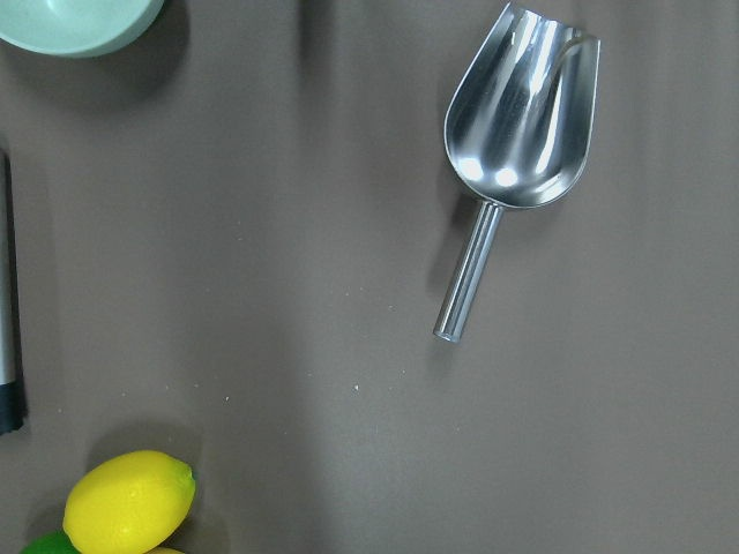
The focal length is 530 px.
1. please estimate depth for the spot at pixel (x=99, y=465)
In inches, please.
16in
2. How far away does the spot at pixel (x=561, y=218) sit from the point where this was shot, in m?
0.39m
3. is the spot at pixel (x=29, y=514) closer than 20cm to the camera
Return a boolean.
false
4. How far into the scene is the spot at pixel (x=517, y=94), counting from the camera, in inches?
14in
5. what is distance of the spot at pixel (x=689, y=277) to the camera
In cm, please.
40cm
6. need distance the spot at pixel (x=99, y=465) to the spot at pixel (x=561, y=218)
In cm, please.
39cm
